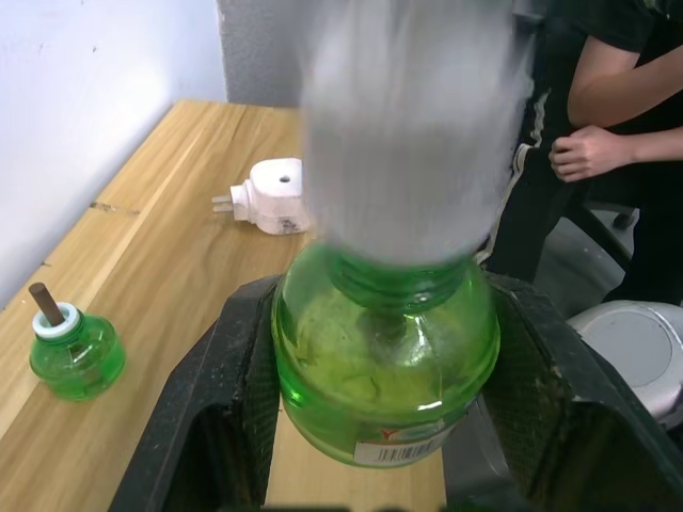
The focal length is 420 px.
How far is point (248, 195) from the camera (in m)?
0.334
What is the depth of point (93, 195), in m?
0.383
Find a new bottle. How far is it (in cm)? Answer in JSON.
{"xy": [385, 367], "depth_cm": 6.7}
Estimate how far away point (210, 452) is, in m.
0.061
